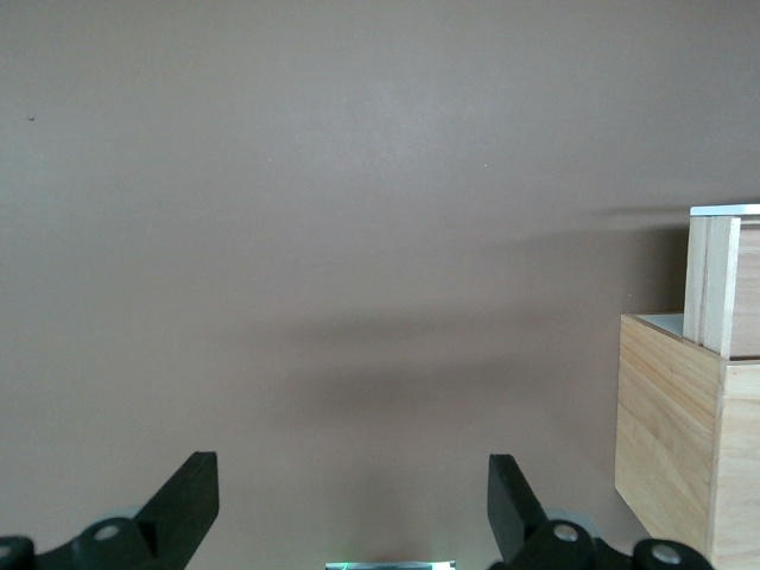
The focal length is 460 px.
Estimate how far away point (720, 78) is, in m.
0.541
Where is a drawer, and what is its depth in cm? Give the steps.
Position in the image: (717, 285)
Opposite edges: (720, 206), (720, 355)
Size in pixels = 355 - 206 = 149 px
Actual size ≈ 14.1 cm
Depth = focal length * actual size / size in pixels = 460 * 14.1 / 149 = 43.5 cm
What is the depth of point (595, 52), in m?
0.539
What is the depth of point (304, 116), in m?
0.560
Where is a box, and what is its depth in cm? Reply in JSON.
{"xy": [677, 451], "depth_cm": 47.9}
